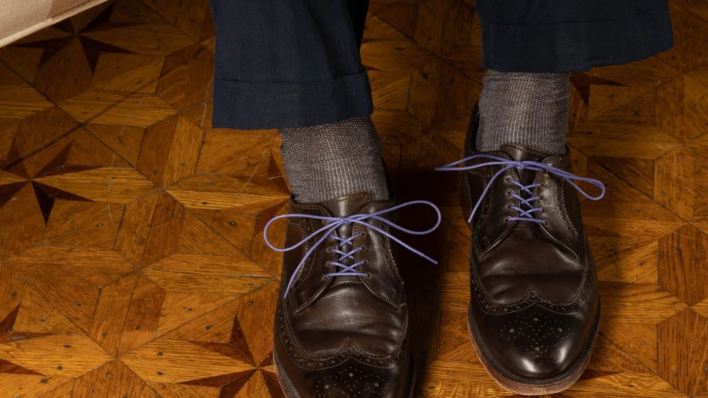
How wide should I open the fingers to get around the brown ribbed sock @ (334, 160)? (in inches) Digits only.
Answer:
3.4
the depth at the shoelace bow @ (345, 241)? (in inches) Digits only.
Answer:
40.7
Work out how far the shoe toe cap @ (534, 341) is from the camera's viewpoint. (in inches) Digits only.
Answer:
39.4
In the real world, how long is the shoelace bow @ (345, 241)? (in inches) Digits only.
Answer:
6.0
